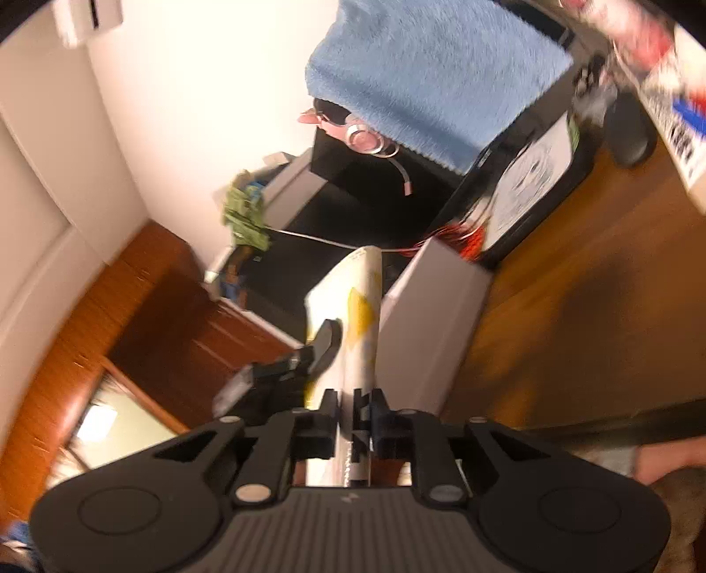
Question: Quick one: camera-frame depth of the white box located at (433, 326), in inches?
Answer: 16.5 in

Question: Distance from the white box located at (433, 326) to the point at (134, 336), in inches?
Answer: 90.5 in

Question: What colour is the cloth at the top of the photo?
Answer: The cloth is light blue.

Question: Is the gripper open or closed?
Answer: The gripper is closed around an object.

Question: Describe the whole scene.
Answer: The view is tilted and shows a cluttered wooden desk in a room with pale walls. A cloth is draped over something dark, with headphones beside it, and there is a plain box and a computer mouse on the desk. In the foreground, the gripper's jaws hold a patterned object.

